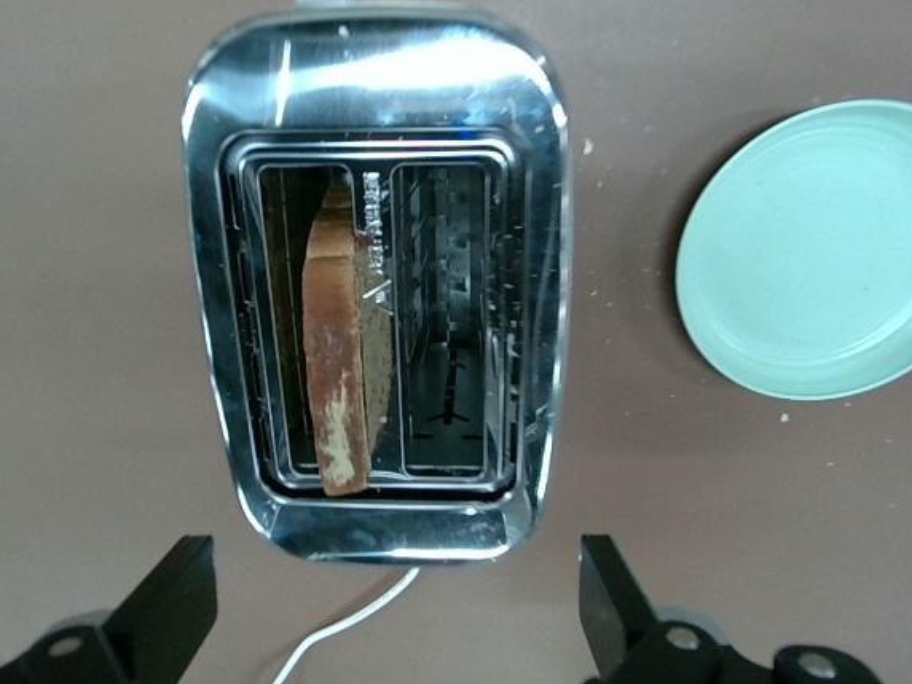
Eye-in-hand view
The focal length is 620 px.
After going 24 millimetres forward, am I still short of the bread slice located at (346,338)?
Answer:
Yes.
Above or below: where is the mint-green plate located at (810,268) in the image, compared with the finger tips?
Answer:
The mint-green plate located at (810,268) appears above the finger tips in the image.
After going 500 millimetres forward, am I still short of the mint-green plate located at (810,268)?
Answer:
No.
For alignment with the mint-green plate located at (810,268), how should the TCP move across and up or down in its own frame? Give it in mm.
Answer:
The gripper should go 262 millimetres to the right and 71 millimetres up.
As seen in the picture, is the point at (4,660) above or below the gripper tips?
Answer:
The point at (4,660) appears below the gripper tips in the picture.
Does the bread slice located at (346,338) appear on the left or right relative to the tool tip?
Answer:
I'm going with left.
